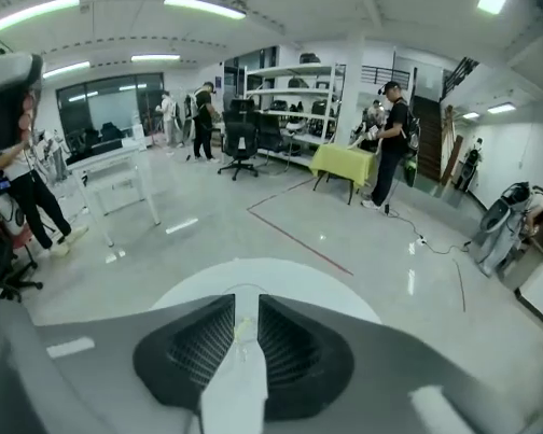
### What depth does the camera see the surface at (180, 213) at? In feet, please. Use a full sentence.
The camera is separated from the surface at (180, 213) by 5.5 feet.

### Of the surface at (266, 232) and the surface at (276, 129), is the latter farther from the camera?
Yep.

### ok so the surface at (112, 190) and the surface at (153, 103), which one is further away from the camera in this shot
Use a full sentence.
Comparing the surface at (112, 190) with the surface at (153, 103), the object at greater depth is the surface at (153, 103).

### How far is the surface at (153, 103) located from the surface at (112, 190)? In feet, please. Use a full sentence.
The 3D distance between the surface at (153, 103) and the surface at (112, 190) comes to 14.7 feet.

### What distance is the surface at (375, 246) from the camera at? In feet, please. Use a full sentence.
The z-distance from the camera to the surface at (375, 246) is 5.2 feet.

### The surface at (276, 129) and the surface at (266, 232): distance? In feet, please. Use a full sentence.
The actual distance between the surface at (276, 129) and the surface at (266, 232) is close to 5.6 feet.

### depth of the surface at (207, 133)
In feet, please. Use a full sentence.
Looking through the camera, the surface at (207, 133) is about 9.3 feet away.

